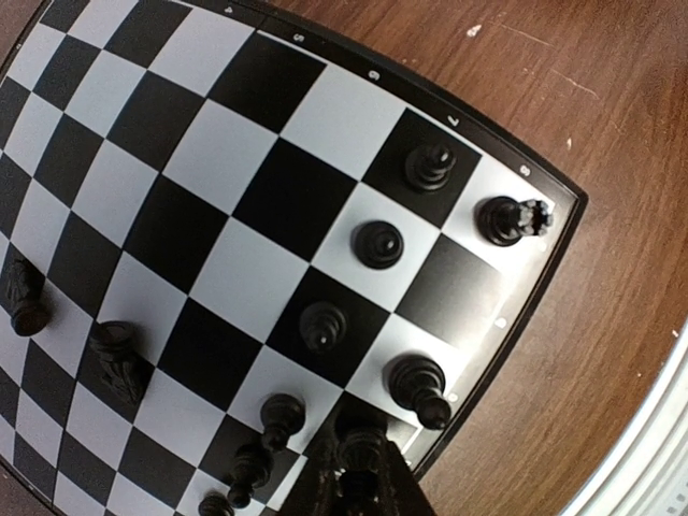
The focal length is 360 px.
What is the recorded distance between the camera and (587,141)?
13.3 centimetres

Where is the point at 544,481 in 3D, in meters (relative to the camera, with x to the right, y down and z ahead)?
(0.095, 0.106, 0.142)

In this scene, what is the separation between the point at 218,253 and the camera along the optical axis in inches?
4.57

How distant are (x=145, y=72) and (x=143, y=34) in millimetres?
20

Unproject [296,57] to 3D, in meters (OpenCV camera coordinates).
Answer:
(-0.021, -0.075, 0.113)

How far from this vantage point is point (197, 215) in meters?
0.115

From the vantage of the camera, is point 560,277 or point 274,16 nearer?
point 274,16

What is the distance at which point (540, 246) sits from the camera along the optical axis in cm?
11.9

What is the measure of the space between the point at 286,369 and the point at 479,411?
3.26 inches

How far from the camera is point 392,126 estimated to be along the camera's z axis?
11.5cm

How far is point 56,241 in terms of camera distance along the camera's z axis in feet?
0.373

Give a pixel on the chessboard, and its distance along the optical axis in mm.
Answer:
(215, 161), 114 mm

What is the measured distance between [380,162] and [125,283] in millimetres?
101

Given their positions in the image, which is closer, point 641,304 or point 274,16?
point 274,16

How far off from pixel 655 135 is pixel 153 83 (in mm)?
233

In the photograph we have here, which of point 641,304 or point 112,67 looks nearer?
point 112,67

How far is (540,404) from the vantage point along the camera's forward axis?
0.139m

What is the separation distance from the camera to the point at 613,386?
14.0 centimetres
